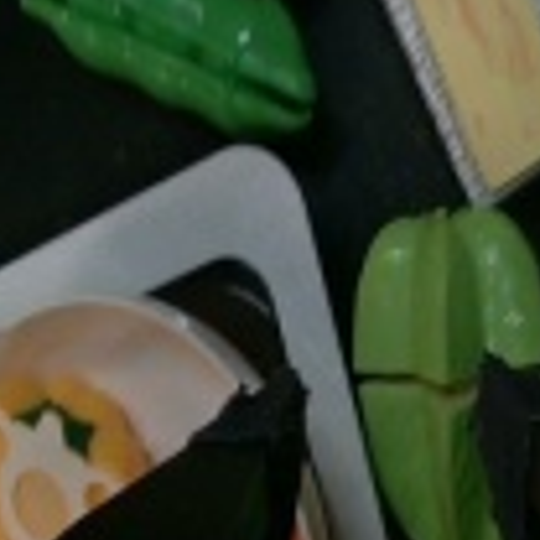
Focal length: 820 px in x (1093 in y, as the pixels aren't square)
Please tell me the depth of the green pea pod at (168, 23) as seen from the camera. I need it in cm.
Around 23.4 centimetres.
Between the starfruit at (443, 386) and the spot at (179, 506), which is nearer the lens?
The spot at (179, 506) is nearer the lens.
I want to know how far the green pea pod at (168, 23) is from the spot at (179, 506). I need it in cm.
15.8 centimetres
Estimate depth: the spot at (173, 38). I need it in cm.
Looks like 23.6 centimetres.
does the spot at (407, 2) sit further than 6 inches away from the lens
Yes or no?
yes
